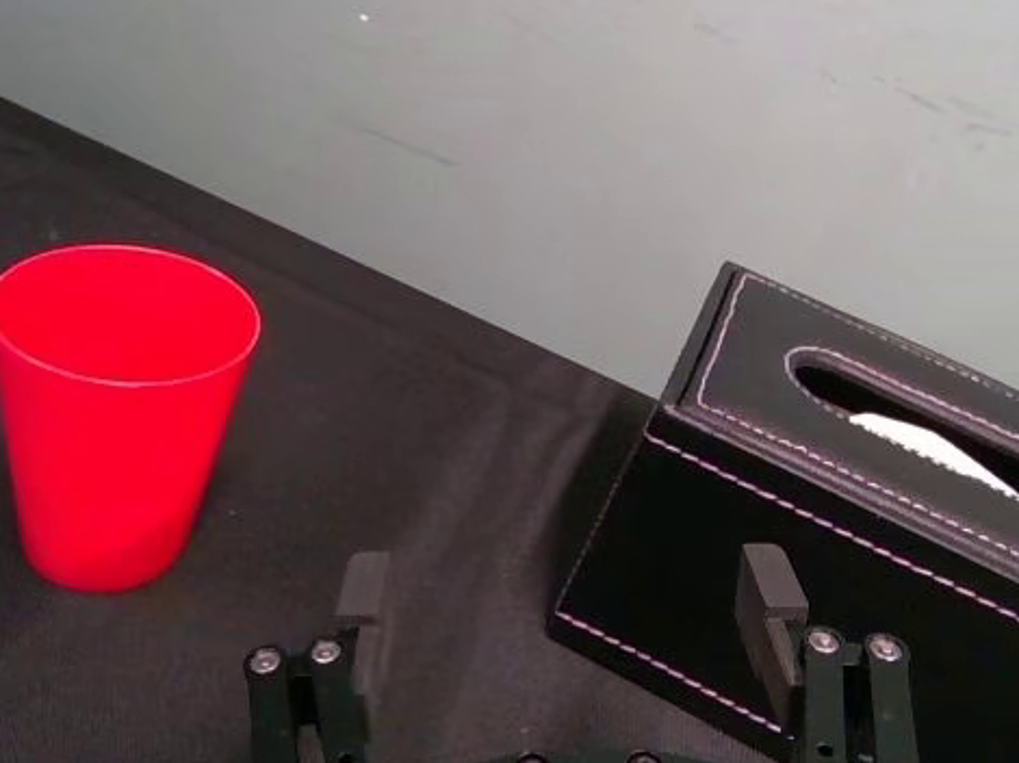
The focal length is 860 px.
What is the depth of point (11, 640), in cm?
21.7
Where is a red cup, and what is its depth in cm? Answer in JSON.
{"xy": [120, 417], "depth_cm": 19.5}
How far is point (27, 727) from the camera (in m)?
0.20
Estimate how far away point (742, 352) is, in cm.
26.7
